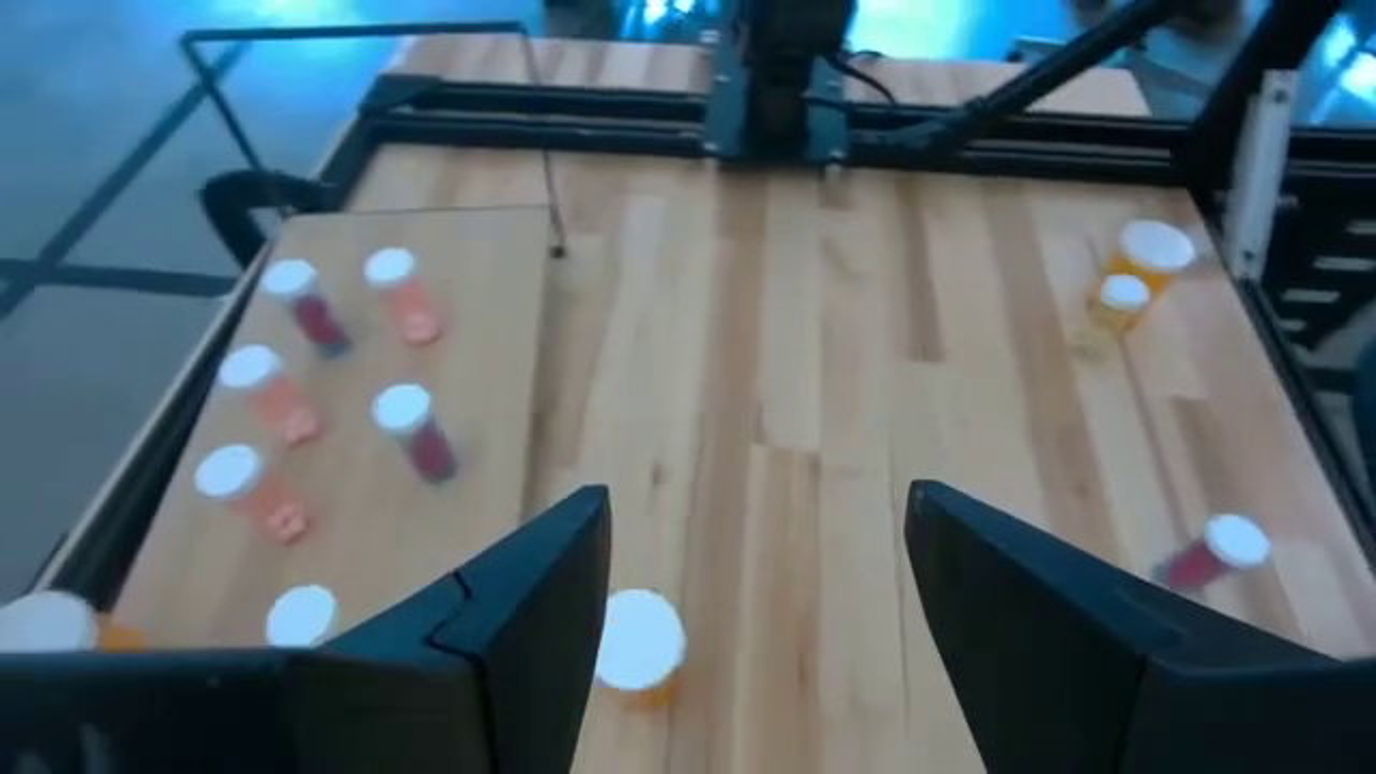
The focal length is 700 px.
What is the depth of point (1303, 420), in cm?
46.0
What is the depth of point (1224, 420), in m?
0.46
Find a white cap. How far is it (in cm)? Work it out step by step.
Location: (641, 646)
Edges: (634, 688), (652, 593)
Size in pixels = √((652 − 634)² + (688 − 593)²) = 97 px
Real size ≈ 4.2 cm
Distance = focal length × real size ÷ size in pixels = 700 × 4.2 ÷ 97 = 30.3 cm
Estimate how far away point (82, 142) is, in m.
2.03
